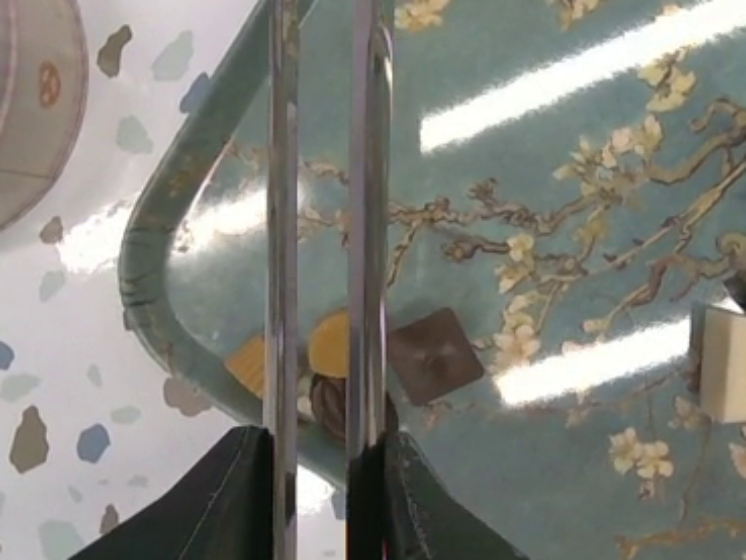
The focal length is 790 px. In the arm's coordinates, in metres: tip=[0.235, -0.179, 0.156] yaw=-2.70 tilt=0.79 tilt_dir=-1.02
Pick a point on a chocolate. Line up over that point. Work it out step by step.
Chocolate: pixel (435, 362)
Spot straight below the gripper: (375, 358)
Gap right in the picture ≈ 0.022 m
Gap up in the picture ≈ 0.002 m
Picture right, in the arm's axes = (cos(yaw), sin(yaw)) = (cos(-2.70), sin(-2.70)) = (-0.904, -0.427)
Picture up, in the arm's axes = (-sin(yaw), cos(yaw)) = (0.427, -0.904)
Move = gap right × picture right + gap up × picture up = 0.022 × (-0.904, -0.427) + 0.002 × (0.427, -0.904) = (-0.019, -0.011) m
Goal = tip + move = (0.235, -0.179) + (-0.019, -0.011) = (0.216, -0.190) m
Length of the move = √((-0.019)² + (-0.011)²) = 0.022 m
Lined up to begin with (within 0.02 m)? 0.022 ≥ 0.02, so no
